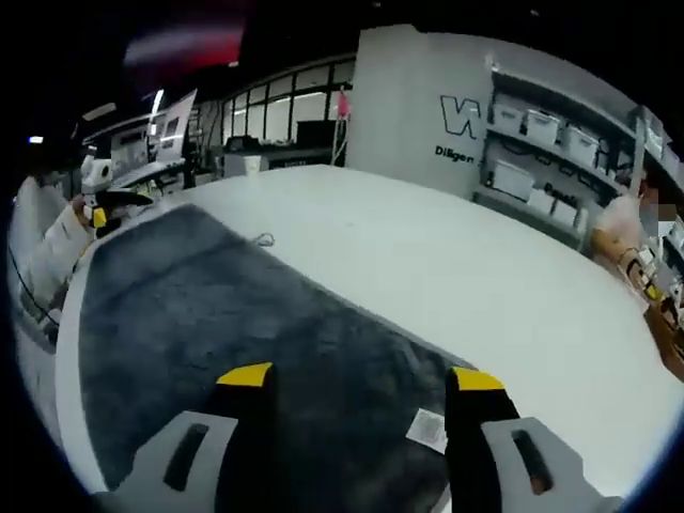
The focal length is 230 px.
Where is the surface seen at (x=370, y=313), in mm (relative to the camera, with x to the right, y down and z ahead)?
(18, 52, 237)

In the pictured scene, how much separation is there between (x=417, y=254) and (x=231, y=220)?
371 millimetres

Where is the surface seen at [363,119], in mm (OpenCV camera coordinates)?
(131, -1852, 2442)

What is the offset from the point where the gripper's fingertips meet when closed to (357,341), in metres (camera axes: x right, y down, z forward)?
(-0.008, 0.015, 0.072)

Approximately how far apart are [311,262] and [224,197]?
451 millimetres

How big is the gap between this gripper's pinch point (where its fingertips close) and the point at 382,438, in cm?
6.7

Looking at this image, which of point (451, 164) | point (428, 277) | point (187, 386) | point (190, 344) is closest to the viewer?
point (187, 386)

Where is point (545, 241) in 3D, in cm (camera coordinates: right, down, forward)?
(65.4, -8.1, 56.1)

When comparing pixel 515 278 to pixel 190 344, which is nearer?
pixel 190 344

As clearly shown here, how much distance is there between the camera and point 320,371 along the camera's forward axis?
6.63 inches

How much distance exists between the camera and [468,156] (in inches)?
79.22

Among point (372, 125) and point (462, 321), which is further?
point (372, 125)

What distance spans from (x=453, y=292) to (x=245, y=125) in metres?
6.449

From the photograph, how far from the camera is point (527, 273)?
0.353 m

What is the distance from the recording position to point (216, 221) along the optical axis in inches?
16.04

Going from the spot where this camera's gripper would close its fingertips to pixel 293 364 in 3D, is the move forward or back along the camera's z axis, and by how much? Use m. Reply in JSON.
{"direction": "forward", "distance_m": 0.043}

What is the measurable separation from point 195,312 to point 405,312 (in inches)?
9.29

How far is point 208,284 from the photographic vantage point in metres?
0.242

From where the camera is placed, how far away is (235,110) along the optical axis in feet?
15.135

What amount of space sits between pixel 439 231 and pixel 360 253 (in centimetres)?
22.0

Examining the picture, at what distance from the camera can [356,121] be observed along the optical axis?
2502 millimetres

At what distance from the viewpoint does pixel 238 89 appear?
13.097ft

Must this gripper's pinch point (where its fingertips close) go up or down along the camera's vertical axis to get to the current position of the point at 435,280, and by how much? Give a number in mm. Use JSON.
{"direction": "up", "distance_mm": 33}

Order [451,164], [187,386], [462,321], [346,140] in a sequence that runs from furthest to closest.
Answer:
[346,140]
[451,164]
[462,321]
[187,386]

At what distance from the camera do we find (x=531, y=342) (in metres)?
0.203

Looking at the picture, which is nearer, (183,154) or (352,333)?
(352,333)

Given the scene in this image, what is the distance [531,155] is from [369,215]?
90.95 inches
